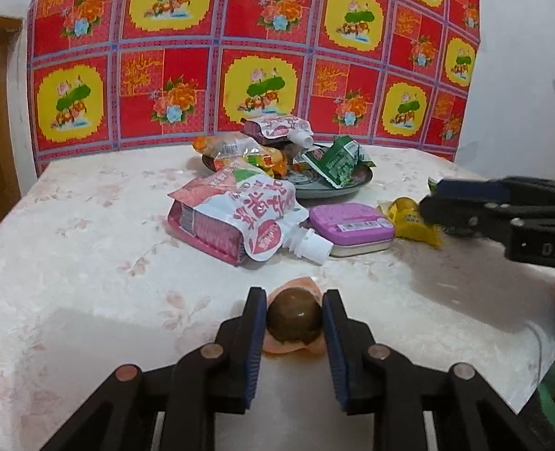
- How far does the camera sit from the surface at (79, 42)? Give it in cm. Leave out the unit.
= 26.0
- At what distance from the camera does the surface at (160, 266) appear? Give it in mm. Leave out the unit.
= 152
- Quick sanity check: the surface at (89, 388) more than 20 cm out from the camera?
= nope
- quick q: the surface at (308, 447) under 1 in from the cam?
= nope
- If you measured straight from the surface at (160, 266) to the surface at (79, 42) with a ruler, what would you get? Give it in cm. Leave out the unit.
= 36.6
